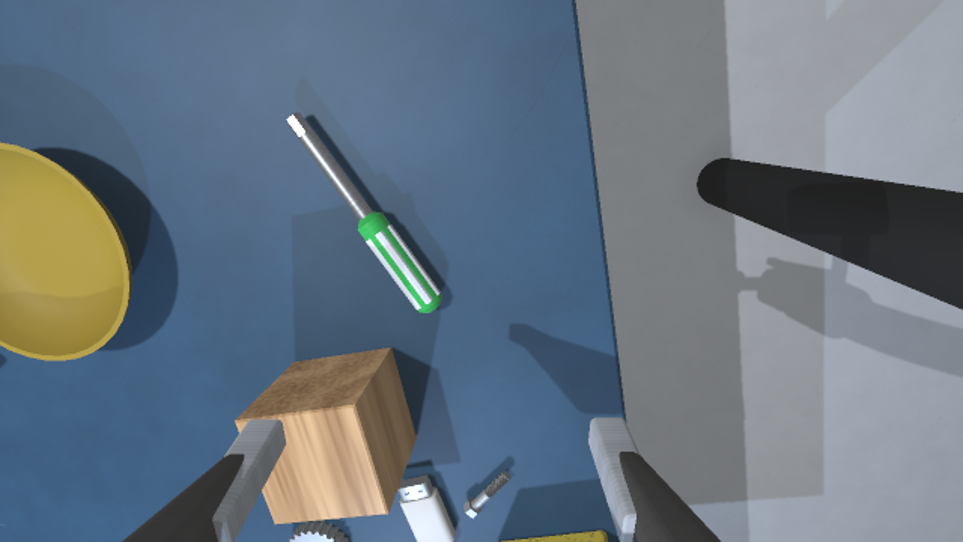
> How deep is the bowl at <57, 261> relative to the fingertips, in the gripper's pointing direction?
5.9 inches
> side-to-side offset of the screwdriver from fingertips
Left by 1.6 inches
> What's the approach distance from the fingertips to the block at <336, 437>?
2.8 inches
> Which way and how far, on each of its three axes, should the hand travel to reach the point at <277, 196>?
Left by 3.6 inches, then up by 1.3 inches, then forward by 5.6 inches
> Distance and direction, both horizontal and vertical, from the gripper's aim to the bolt?
Right by 0.6 inches, then down by 5.4 inches
> Horizontal alignment with the block at <336, 437> requires moving which way, left or right?
Left
> Give the horizontal offset in the image from the fingertips to the bowl.
Left by 8.8 inches
